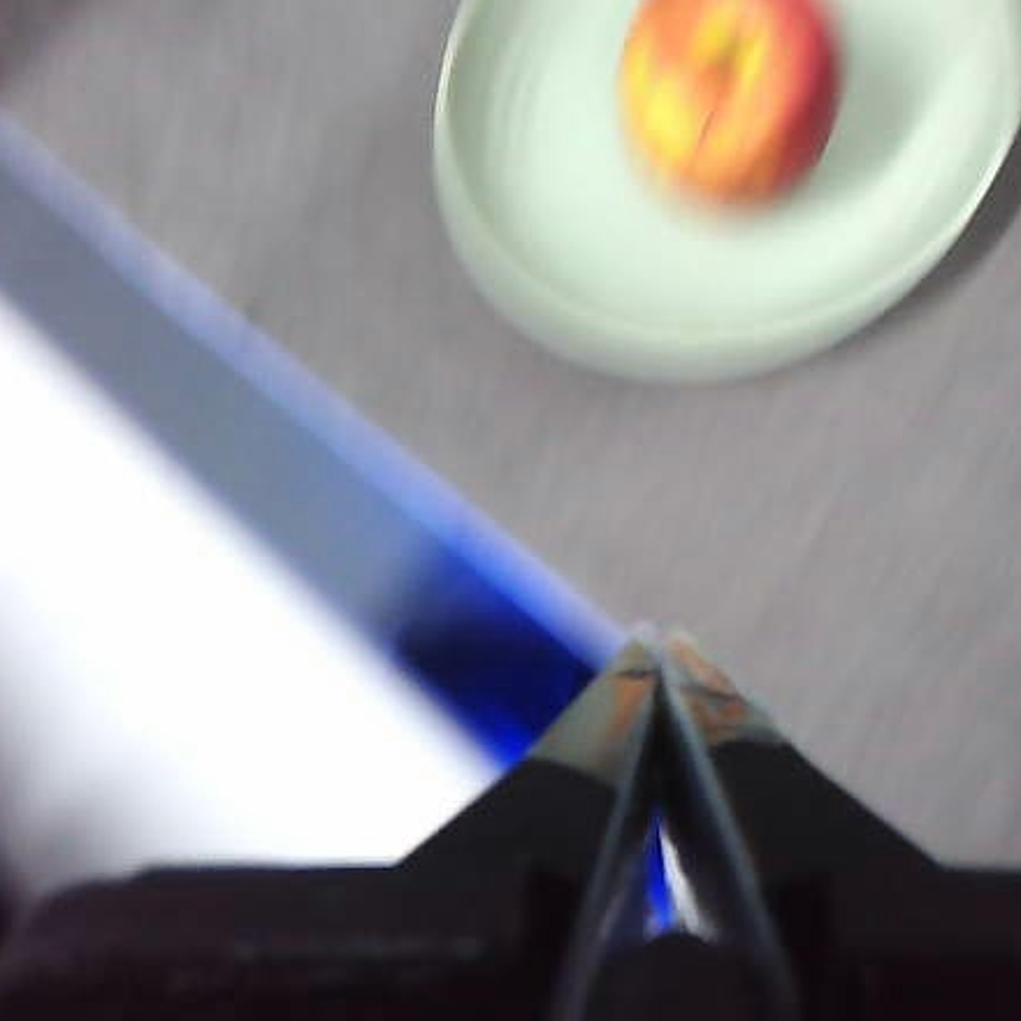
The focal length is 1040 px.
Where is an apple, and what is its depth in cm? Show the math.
Position in the image: (727, 82)
Edges: (620, 69), (838, 69)
Size in pixels = 838 − 620 = 218 px
True size ≈ 6.6 cm
Distance = focal length × true size / size in pixels = 1040 × 6.6 / 218 = 31.5 cm
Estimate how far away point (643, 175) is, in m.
0.379
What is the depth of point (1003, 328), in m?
0.341
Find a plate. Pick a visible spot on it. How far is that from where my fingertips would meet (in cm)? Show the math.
Where the fingertips would meet: at (660, 662), depth ≈ 13.4 cm
Plate: at (639, 279), depth ≈ 36.5 cm
Forward = object depth − fingertip depth = 36.5 − 13.4 = 23.1 cm
Right of the fingertips ≈ -0.8 cm
Down from the fingertips ≈ -8.9 cm
Distance = √(forward² + right² + down²) = √(23.1² + (-0.8)² + (-8.9)²) = 24.8 cm
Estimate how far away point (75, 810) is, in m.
0.352
